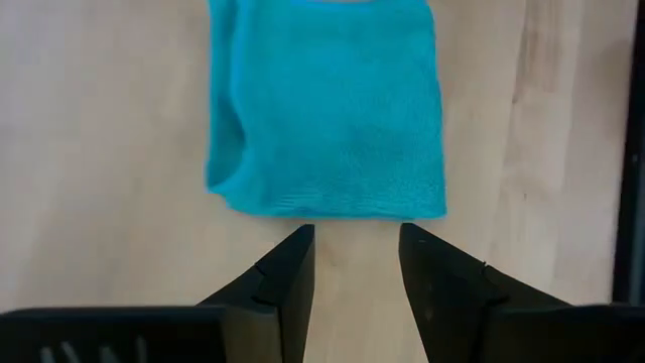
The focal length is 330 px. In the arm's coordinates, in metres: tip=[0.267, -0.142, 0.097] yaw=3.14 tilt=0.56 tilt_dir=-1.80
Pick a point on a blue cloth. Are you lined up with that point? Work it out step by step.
Blue cloth: pixel (326, 95)
Where the gripper would land: (319, 245)
Gap right in the picture ~ 0.003 m
Gap up in the picture ~ 0.097 m
Picture right, in the arm's axes = (cos(yaw), sin(yaw)) = (cos(3.14), sin(3.14)) = (-1.000, 0.002)
Picture up, in the arm's axes = (-sin(yaw), cos(yaw)) = (-0.002, -1.000)
Move = gap right * picture right + gap up * picture up = 0.003 * (-1.000, 0.002) + 0.097 * (-0.002, -1.000) = (-0.003, -0.097) m
Goal = tip + move = (0.267, -0.142) + (-0.003, -0.097) = (0.264, -0.239) m
Distance to move = sqrt((-0.003)**2 + (-0.097)**2) = 0.097 m
Lined up (within 0.02 m)? 0.097 >= 0.02, so no
